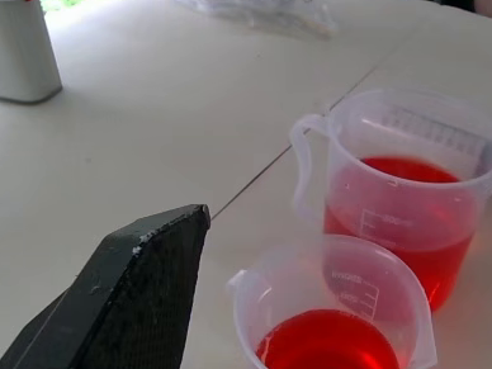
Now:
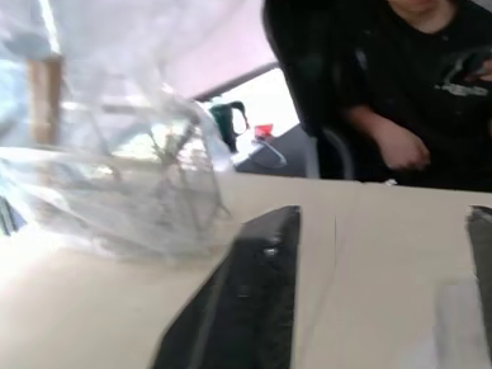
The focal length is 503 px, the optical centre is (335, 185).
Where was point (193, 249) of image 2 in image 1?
[272, 11]
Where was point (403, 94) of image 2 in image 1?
out of view
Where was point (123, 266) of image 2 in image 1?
[215, 21]
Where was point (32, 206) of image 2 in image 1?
out of view
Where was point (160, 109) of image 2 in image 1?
out of view
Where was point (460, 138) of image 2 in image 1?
out of view
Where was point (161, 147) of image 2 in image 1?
out of view
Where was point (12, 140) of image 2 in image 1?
out of view
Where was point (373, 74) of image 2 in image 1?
out of view
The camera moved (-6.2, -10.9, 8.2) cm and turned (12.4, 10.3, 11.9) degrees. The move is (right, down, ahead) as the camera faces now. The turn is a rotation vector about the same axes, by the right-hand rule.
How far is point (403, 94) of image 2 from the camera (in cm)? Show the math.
Match in image 1: out of view, so can't triangulate
Depth ≈ 102.4 cm
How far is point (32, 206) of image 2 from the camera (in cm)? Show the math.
Match in image 1: out of view, so can't triangulate
Depth ≈ 47.9 cm
